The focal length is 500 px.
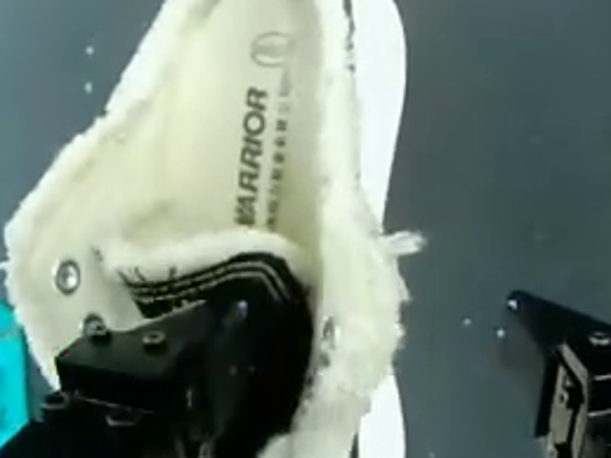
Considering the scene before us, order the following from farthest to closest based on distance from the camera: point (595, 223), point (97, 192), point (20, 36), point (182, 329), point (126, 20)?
point (20, 36) → point (126, 20) → point (595, 223) → point (97, 192) → point (182, 329)

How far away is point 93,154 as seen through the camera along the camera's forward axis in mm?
129

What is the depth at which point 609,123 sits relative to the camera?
14.4 cm

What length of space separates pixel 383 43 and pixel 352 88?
2.14 inches

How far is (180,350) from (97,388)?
16 mm

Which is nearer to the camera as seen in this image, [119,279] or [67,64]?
[119,279]

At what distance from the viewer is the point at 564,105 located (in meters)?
0.149

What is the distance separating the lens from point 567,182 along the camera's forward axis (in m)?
0.152

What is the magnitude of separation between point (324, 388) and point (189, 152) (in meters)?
0.101

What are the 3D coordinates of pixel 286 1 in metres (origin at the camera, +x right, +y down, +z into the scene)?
(-0.008, -0.074, 0.153)

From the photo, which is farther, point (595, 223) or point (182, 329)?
point (595, 223)

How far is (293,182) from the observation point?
0.159 m

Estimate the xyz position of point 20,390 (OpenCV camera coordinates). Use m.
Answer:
(-0.177, 0.108, 0.263)

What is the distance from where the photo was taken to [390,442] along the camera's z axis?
0.177 metres

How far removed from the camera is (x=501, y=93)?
0.157 meters

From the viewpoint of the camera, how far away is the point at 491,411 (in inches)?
6.67

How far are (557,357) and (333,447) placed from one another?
0.147 ft

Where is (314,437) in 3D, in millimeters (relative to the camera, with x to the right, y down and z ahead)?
(1, 41, 91)

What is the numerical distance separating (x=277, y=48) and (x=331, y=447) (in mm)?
123

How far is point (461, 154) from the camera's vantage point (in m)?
0.165

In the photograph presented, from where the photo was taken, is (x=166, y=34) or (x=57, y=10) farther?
(x=57, y=10)

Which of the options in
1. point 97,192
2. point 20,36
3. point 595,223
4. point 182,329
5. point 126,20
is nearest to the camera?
point 182,329

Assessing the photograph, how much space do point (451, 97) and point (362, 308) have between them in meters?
0.106
